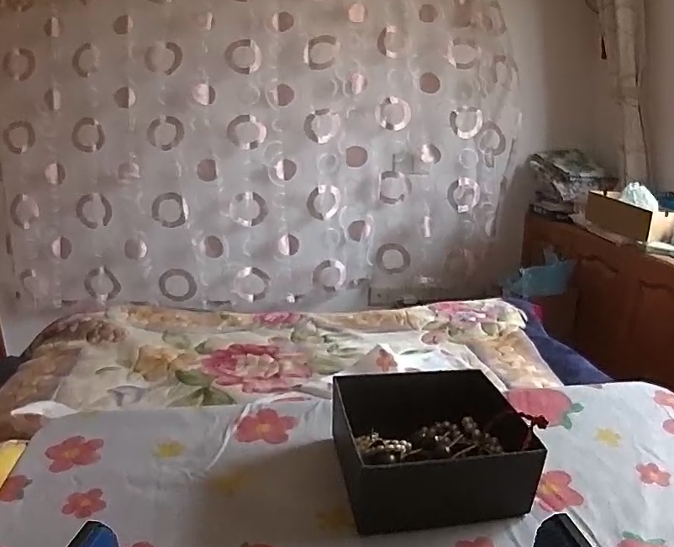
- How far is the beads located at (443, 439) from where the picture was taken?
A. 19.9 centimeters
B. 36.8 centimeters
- B. 36.8 centimeters
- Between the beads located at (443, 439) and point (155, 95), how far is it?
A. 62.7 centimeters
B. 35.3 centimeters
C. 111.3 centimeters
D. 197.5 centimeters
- D. 197.5 centimeters
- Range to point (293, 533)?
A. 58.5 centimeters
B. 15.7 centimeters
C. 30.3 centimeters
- C. 30.3 centimeters
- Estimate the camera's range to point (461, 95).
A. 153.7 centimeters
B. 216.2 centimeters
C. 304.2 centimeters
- B. 216.2 centimeters
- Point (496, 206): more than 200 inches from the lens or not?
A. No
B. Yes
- A. No
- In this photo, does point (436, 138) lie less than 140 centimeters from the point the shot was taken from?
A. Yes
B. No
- B. No
